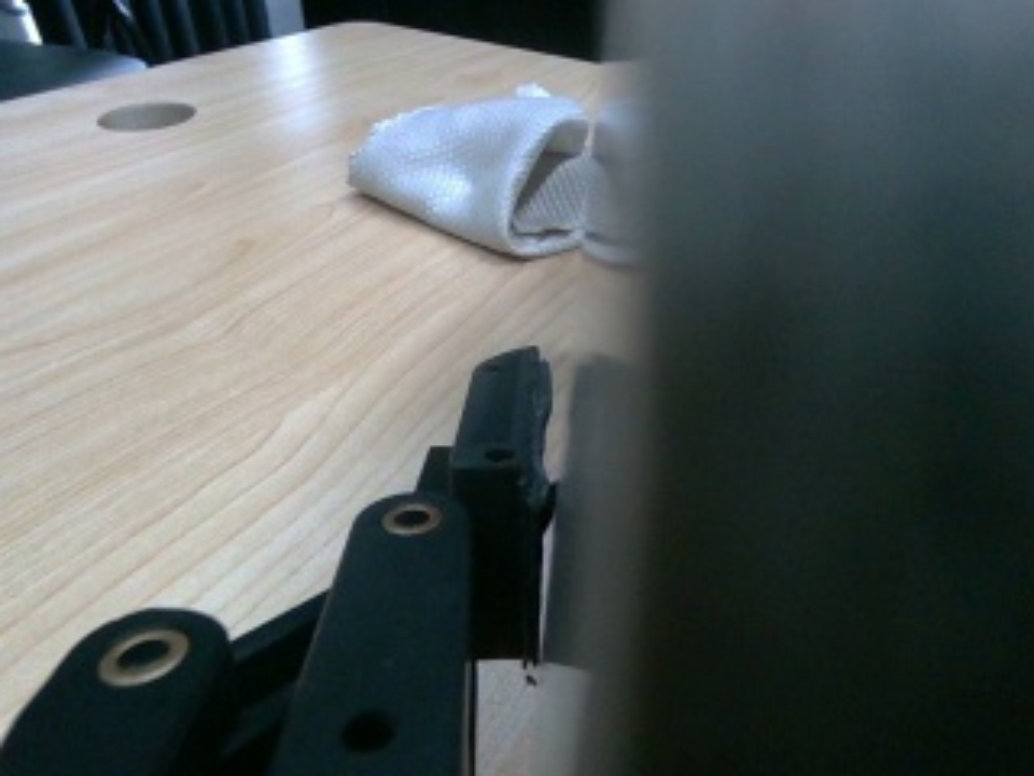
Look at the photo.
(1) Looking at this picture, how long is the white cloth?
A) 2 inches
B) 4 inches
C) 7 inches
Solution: B
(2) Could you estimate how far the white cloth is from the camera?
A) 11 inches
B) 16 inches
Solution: A
